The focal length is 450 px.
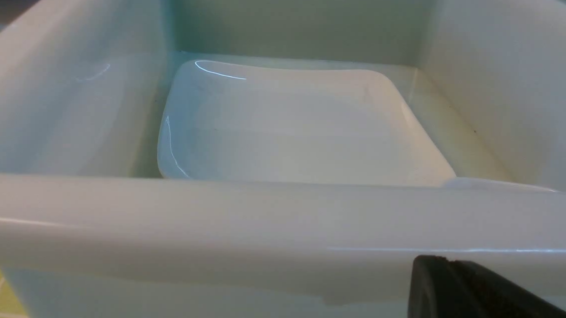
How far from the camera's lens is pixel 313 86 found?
507mm

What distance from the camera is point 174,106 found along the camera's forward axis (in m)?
0.430

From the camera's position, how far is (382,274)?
4.58 inches

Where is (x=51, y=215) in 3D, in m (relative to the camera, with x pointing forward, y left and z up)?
(0.116, 0.060, -0.015)

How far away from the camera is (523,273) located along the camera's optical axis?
12.0cm

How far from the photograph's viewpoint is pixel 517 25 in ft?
1.327

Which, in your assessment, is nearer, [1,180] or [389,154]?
[1,180]

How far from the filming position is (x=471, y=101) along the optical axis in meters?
0.472

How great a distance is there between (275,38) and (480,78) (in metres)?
0.248

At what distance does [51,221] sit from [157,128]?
1.037 feet

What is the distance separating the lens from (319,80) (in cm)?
51.8

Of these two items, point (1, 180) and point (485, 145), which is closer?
point (1, 180)

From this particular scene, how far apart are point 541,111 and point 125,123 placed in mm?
334

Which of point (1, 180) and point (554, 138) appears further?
point (554, 138)

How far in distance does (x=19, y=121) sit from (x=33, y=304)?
0.077m

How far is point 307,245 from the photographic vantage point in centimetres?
11.6

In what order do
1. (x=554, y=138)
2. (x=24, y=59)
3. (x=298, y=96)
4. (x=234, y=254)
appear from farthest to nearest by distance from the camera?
(x=298, y=96) > (x=554, y=138) > (x=24, y=59) > (x=234, y=254)

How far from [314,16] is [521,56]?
0.818 ft

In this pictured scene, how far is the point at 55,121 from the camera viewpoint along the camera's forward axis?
0.749ft

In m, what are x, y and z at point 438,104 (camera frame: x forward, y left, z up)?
(0.517, -0.177, 0.062)

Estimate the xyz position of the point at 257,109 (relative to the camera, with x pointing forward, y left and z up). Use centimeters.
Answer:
(45.4, 2.6, 5.0)

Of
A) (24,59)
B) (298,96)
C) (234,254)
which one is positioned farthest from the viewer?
(298,96)
